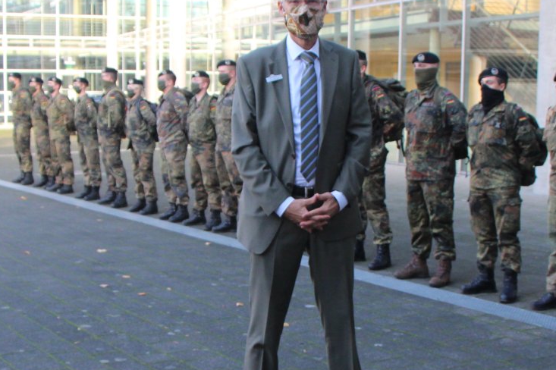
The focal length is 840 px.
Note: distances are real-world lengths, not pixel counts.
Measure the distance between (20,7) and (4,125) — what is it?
232 inches

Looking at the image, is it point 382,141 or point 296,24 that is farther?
point 382,141

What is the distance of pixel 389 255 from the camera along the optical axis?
331 inches

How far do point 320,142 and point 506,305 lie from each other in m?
3.57

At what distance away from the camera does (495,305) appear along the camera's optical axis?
22.2ft

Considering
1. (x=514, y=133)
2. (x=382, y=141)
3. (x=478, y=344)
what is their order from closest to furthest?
(x=478, y=344) → (x=514, y=133) → (x=382, y=141)

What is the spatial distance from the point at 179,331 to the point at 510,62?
35.7 ft

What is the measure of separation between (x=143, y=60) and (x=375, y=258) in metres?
25.5

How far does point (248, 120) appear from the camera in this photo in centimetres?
384

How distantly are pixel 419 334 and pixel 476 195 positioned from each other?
1.63 metres

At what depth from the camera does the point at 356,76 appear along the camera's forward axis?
3.97 metres

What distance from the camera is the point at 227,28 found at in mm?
24848

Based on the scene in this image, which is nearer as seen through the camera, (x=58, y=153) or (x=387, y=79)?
(x=387, y=79)

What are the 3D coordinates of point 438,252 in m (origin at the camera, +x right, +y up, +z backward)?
(1.44, -0.60, -7.55)

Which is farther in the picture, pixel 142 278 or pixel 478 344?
pixel 142 278

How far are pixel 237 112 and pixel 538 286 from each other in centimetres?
453

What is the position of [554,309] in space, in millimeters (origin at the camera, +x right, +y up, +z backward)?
(2170, -978, -6631)

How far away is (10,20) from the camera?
41.7m

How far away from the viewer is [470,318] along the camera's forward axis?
20.9 feet

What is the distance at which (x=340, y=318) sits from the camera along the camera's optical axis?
3.98 metres

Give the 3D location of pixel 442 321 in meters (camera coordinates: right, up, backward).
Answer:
(1.23, -1.01, -6.30)

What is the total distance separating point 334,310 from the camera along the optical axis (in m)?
3.98

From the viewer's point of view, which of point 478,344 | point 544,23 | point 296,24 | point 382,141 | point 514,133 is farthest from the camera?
point 544,23
